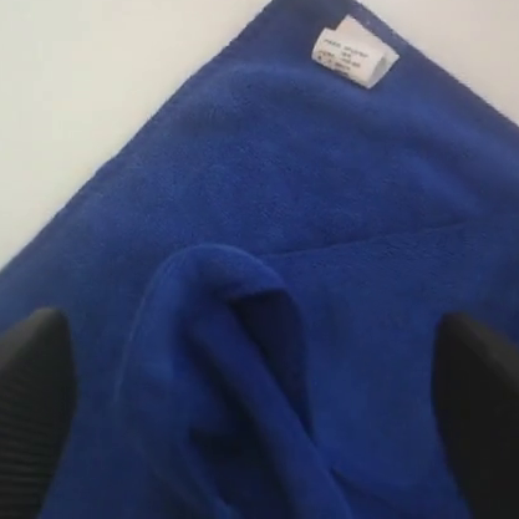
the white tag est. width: 20 millimetres.
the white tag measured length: 30 millimetres.
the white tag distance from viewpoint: 231 millimetres.
